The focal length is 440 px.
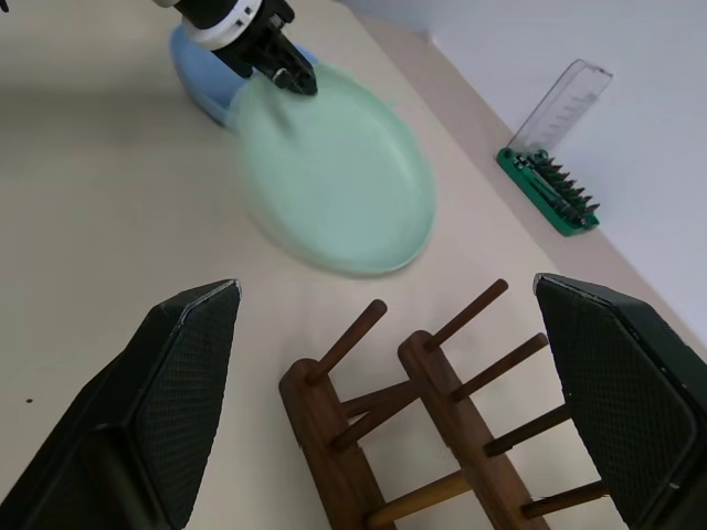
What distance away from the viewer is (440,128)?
595 millimetres

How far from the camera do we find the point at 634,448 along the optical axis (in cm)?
6.8

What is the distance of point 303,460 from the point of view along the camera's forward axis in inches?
9.19

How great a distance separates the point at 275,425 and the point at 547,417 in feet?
0.482

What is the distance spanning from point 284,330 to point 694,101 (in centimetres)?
59.6

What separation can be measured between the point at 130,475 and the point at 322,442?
181mm

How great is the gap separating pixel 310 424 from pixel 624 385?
0.186 metres

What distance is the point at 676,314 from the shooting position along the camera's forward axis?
576 mm

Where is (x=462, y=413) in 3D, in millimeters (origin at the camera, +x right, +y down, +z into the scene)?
(75, 97, 281)

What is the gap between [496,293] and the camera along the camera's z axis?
0.254 m

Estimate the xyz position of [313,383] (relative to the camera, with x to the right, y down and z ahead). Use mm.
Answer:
(-19, 66, 240)

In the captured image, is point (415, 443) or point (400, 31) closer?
point (415, 443)

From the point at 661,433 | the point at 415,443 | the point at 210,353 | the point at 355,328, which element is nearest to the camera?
the point at 661,433

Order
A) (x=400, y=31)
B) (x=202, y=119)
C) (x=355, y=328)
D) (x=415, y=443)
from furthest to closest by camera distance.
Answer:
1. (x=400, y=31)
2. (x=202, y=119)
3. (x=415, y=443)
4. (x=355, y=328)

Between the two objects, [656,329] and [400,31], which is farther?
[400,31]

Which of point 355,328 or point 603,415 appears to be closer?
point 603,415

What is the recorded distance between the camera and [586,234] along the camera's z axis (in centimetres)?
60.9

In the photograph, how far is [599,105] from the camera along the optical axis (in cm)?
62.5

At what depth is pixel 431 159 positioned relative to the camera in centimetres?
52.3

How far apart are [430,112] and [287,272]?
41.4 cm

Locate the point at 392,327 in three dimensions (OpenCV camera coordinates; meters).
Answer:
(0.033, 0.047, 0.322)

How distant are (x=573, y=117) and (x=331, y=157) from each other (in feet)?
1.513

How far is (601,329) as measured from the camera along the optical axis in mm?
76
